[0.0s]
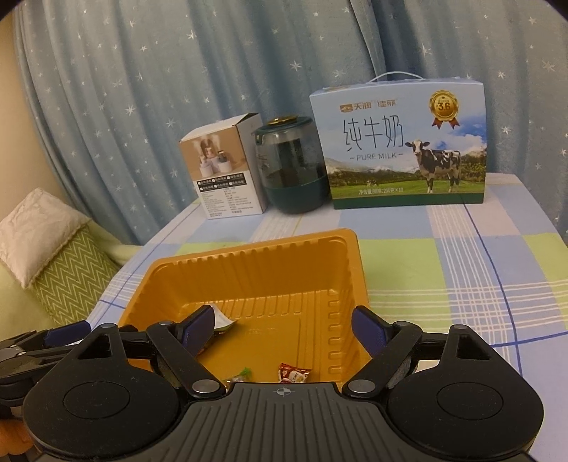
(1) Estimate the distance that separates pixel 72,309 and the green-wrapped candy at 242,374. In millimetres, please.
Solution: 978 mm
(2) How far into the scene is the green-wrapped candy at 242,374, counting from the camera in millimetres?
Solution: 242 mm
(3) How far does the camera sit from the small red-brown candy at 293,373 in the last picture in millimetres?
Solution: 222 mm
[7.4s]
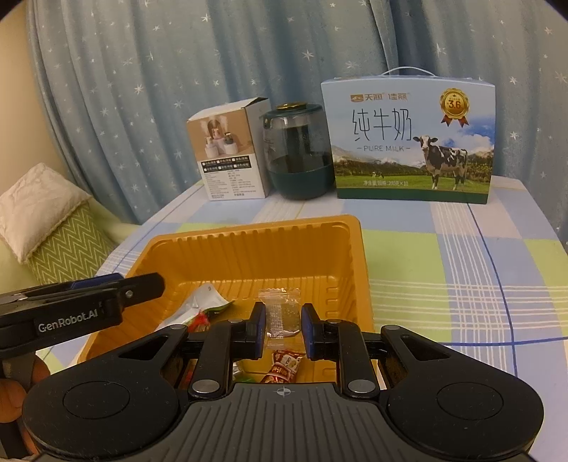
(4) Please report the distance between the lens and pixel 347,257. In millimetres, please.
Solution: 255 mm
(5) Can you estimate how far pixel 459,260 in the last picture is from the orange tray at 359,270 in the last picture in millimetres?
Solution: 168 mm
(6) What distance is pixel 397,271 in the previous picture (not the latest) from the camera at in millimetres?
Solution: 305 mm
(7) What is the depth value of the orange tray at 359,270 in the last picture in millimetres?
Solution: 218 mm
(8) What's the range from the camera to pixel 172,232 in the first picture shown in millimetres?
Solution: 563 mm
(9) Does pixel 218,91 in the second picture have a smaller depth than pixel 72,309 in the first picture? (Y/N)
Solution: Y
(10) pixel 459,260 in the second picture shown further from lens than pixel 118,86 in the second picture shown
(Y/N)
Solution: N
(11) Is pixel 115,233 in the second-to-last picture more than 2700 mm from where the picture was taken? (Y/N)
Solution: N
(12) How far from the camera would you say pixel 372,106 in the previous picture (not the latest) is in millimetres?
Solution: 335 mm
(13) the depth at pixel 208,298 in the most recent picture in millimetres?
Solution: 293 mm
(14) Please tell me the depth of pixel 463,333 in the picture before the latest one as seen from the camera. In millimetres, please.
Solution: 75 mm
